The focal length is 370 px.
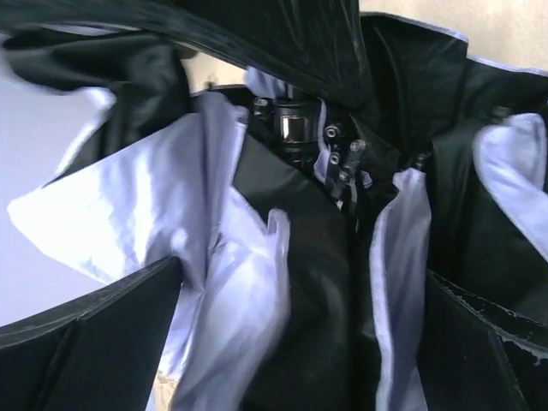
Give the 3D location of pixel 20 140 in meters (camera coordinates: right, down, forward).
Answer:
(-0.320, -0.082, 0.497)

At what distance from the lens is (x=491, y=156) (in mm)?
102

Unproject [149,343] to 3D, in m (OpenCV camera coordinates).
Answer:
(-0.040, 0.045, 0.123)

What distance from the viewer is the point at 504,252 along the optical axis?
10.6 centimetres

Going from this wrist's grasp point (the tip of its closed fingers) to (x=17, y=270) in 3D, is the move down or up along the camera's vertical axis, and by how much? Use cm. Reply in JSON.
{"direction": "down", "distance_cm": 5.8}

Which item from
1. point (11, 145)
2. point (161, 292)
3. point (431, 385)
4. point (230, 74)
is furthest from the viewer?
point (11, 145)

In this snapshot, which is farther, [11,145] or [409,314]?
[11,145]

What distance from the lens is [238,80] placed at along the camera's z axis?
0.441 m

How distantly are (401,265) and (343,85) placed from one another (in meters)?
0.068

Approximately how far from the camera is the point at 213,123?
5.47 inches

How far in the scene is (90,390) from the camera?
3.57 inches

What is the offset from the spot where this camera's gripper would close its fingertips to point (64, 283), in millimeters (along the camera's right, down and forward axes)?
(-299, 85, 396)

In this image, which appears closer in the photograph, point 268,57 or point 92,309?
point 92,309

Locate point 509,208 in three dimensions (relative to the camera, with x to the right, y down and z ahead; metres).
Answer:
(0.068, 0.001, 0.100)

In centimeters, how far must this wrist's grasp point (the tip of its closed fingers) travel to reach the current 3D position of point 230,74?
35.4

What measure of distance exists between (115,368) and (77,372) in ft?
0.059

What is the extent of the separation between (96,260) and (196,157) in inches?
1.93

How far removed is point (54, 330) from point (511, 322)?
0.101 metres

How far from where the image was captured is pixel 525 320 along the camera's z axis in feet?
0.270

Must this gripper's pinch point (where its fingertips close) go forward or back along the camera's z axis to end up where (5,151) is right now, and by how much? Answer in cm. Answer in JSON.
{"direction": "forward", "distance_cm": 33.7}

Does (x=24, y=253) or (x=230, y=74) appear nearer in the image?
(x=230, y=74)

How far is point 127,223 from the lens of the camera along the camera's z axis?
0.424 ft

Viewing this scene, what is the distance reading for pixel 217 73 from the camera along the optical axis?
460 millimetres

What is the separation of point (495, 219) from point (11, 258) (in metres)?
0.560

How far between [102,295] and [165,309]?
3.5cm

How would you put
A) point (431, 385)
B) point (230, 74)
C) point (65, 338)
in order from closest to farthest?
1. point (65, 338)
2. point (431, 385)
3. point (230, 74)

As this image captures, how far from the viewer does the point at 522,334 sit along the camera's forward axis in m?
0.072
